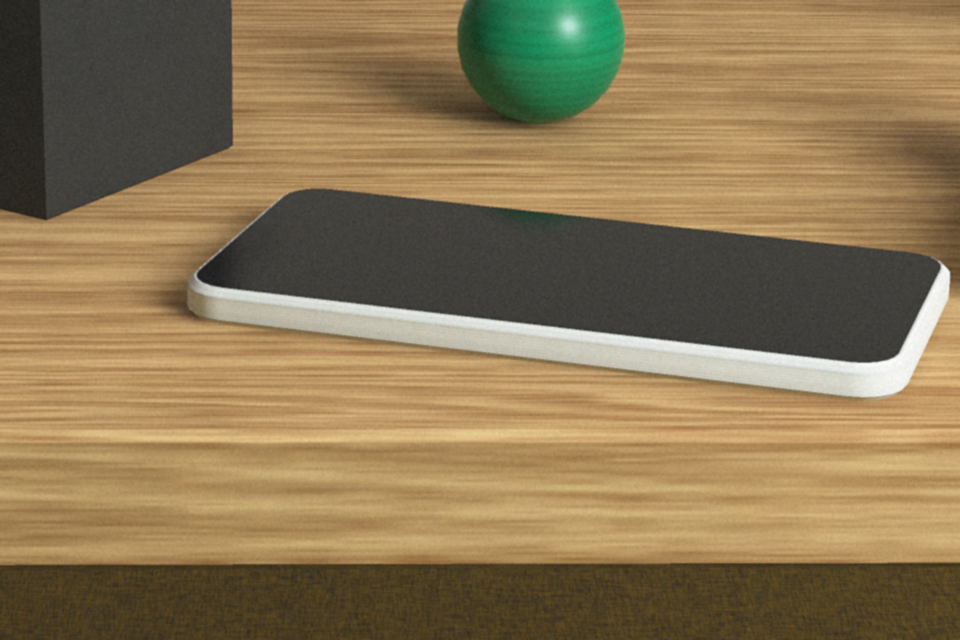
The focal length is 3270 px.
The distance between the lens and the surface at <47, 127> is 29 inches.
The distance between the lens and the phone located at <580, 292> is 27 inches.
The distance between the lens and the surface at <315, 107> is 33 inches.
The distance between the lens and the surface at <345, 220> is 29 inches.
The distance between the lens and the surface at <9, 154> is 30 inches.
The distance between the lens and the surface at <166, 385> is 26 inches.
